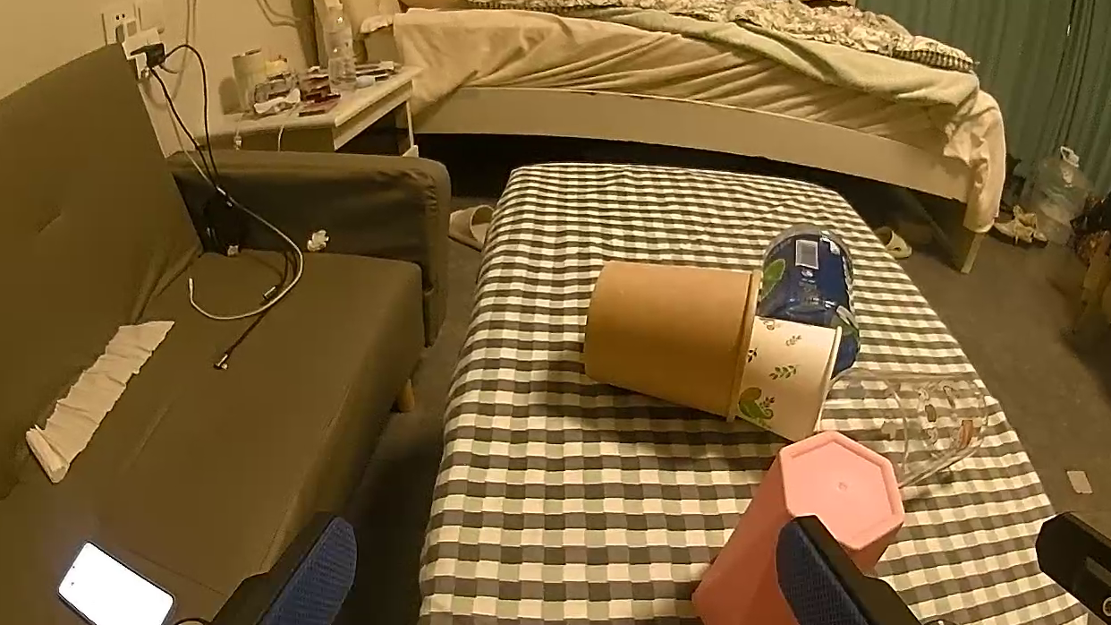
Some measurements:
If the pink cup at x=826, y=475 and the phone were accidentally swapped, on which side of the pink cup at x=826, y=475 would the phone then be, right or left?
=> right
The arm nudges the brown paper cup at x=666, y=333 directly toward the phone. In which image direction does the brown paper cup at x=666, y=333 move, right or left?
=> left
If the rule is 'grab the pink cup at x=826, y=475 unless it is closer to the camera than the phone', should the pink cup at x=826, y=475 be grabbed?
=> no
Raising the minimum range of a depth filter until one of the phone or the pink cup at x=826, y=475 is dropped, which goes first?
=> the pink cup
